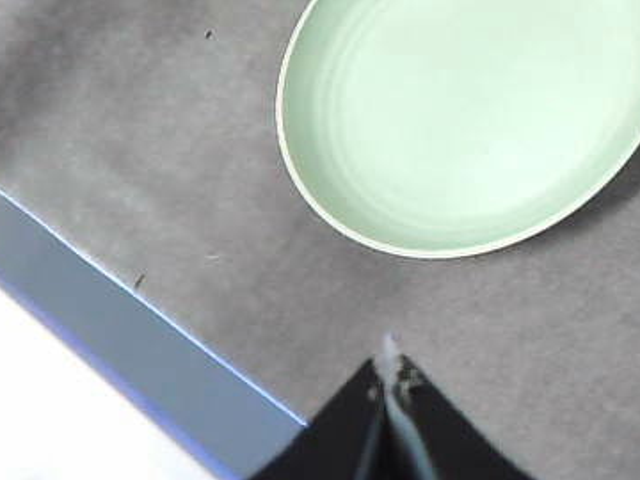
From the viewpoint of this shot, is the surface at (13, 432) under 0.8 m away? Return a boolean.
True
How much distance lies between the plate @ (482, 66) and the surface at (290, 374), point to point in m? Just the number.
0.179
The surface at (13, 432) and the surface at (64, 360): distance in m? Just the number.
0.048
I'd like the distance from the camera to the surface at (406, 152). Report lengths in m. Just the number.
0.399
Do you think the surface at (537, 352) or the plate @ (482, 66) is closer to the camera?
surface at (537, 352)
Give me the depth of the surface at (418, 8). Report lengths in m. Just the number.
0.421
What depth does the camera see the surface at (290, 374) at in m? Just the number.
0.393
